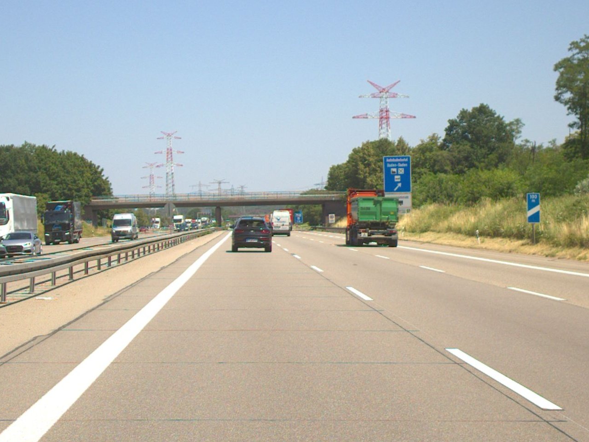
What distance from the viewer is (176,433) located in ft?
36.6

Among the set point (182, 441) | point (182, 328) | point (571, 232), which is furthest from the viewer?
point (571, 232)

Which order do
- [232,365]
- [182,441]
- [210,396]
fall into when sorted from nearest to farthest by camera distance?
1. [182,441]
2. [210,396]
3. [232,365]

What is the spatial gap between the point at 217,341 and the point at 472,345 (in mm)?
3145

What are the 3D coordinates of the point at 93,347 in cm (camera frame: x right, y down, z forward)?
(-239, 150, 1873)

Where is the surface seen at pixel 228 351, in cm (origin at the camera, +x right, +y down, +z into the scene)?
(-75, 148, 1811)

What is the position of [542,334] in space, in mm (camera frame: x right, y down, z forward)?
(3310, 1513, 21110)

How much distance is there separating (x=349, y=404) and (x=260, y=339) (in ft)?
22.4

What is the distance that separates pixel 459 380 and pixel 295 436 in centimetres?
425

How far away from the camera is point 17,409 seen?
41.4ft

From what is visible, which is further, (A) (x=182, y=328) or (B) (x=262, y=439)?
(A) (x=182, y=328)

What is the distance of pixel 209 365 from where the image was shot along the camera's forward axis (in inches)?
647

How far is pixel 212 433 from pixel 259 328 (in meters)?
10.8

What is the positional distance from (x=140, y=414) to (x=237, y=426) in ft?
3.69

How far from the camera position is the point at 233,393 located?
13732 millimetres

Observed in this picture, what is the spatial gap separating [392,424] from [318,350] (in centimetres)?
645

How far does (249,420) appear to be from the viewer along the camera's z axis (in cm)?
1194

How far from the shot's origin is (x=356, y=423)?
1176 cm

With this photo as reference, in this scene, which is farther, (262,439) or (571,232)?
(571,232)

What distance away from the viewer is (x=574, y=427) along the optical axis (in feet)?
38.3

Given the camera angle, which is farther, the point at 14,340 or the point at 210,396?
the point at 14,340

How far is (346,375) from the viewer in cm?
1543

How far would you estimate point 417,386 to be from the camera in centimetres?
1442
